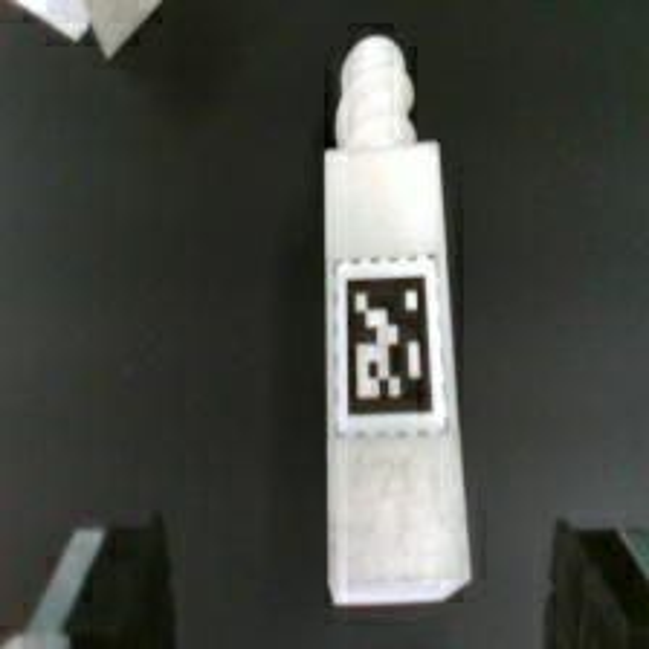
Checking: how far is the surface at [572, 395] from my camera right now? Depth: 5.4 inches.
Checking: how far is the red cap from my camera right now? I'd need a view that shows the red cap, and this one doesn't.
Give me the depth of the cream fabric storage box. I don't see any cream fabric storage box in this image.
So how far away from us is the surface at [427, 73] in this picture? 6.5 inches.
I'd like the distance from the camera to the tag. 4.1 inches from the camera.
